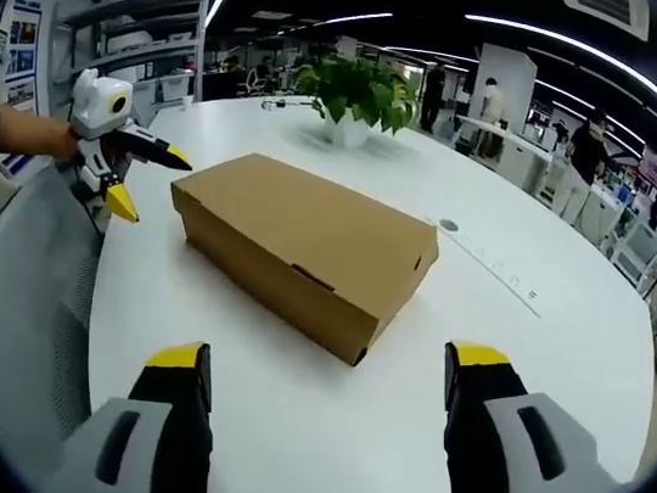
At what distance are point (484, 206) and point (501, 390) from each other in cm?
61.6

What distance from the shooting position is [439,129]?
4203mm

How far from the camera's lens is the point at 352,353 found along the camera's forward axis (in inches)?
8.62

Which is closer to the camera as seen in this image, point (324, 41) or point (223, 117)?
point (223, 117)

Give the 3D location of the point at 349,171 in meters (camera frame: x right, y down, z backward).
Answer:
(0.052, -0.182, -0.601)

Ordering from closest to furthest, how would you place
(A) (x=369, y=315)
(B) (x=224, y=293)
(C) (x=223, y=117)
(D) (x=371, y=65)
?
(A) (x=369, y=315) < (B) (x=224, y=293) < (D) (x=371, y=65) < (C) (x=223, y=117)

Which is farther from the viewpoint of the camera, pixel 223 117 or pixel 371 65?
pixel 223 117

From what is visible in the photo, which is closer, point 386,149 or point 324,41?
point 386,149

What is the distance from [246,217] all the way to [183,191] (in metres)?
0.106

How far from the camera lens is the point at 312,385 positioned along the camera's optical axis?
21.4 cm

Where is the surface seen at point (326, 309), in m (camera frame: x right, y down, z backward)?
(-0.001, 0.051, -0.203)

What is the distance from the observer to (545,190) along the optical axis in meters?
2.022

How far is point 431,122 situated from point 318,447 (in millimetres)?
5495

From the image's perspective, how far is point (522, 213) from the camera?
0.568m

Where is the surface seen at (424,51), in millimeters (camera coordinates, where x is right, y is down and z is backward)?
(2309, -4623, -4511)

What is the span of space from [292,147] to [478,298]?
1.992 ft

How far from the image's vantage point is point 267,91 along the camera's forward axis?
4.580 m

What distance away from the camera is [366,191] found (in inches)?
20.57

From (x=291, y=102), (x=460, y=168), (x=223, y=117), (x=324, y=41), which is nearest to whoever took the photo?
(x=460, y=168)

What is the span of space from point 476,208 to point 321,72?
21.36 inches

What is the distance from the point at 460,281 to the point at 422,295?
0.077 meters

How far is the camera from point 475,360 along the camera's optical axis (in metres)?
0.084

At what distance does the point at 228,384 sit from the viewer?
201 mm
